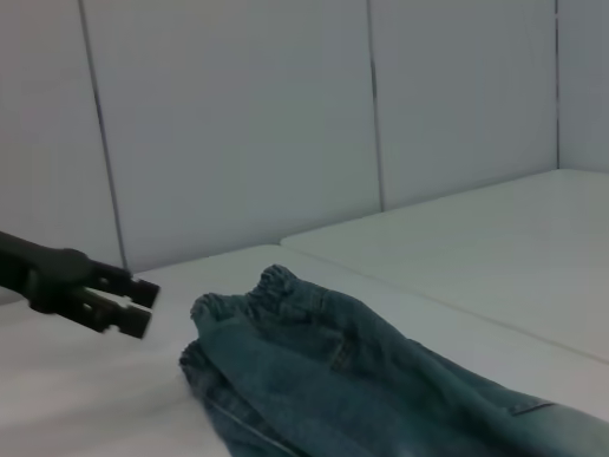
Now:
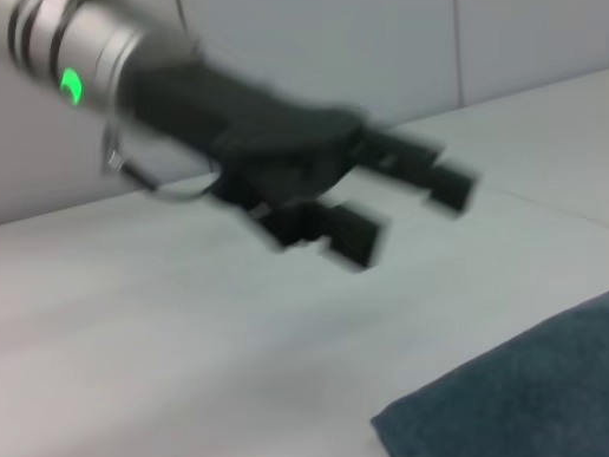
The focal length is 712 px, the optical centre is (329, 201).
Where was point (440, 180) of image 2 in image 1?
moved
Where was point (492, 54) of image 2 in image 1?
[410, 162]
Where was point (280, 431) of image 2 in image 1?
out of view
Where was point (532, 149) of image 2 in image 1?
[452, 255]
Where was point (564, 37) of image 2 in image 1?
[478, 147]
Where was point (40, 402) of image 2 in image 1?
out of view
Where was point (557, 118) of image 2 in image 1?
[474, 225]
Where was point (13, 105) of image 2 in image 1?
out of view
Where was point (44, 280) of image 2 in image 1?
out of view
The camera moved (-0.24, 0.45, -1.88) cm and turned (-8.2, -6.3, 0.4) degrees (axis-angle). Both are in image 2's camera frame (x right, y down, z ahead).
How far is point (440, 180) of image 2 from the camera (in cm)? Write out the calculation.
Match in image 1: it moved, so can't triangulate
Depth ~ 38.5 cm
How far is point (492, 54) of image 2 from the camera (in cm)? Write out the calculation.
Match in image 1: (410, 162)
Lens distortion: small
Corrected for the turn = (410, 162) rotated by (8.2, 6.3, -0.4) degrees = (492, 56)
Disparity in y = 56 - 54 = 2 px, too small to triangulate
Depth ~ 103.0 cm
